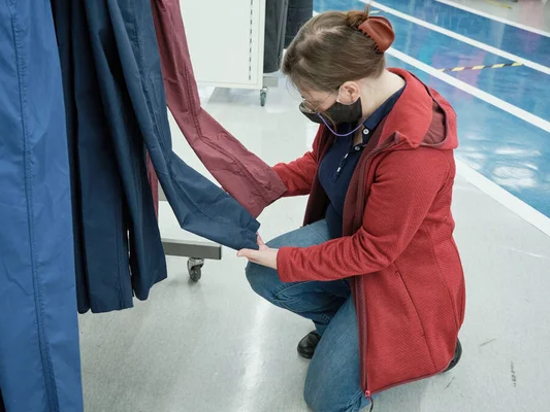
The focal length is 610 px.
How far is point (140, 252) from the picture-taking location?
1.28m

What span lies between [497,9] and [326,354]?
6.22 meters

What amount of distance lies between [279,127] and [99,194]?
7.45ft

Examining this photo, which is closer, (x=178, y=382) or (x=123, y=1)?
(x=123, y=1)

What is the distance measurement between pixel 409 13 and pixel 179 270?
509cm

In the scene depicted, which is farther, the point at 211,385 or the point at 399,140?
the point at 211,385

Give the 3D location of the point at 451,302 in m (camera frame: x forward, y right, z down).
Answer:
(1.48, 0.43, 0.23)

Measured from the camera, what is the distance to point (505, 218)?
258cm

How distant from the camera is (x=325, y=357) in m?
1.55

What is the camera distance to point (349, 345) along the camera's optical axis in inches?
59.1

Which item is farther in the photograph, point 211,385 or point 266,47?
point 266,47

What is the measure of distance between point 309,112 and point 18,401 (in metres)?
0.85

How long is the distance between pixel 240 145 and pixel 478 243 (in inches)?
52.2

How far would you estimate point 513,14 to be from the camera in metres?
6.48

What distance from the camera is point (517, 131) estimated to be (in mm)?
3481

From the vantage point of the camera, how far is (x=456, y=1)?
7.11 metres

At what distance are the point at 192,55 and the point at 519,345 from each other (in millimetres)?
2392

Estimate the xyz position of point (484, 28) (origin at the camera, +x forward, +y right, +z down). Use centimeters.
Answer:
(590, 202, -172)

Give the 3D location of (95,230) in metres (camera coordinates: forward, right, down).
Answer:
(1.21, -0.36, 0.05)

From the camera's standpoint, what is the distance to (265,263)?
145cm

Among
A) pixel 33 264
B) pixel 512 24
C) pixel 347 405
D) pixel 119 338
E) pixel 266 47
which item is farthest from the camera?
pixel 512 24

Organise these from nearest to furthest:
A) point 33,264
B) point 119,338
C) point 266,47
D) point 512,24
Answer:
point 33,264 → point 119,338 → point 266,47 → point 512,24

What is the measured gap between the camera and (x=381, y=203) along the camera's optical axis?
1.30 meters
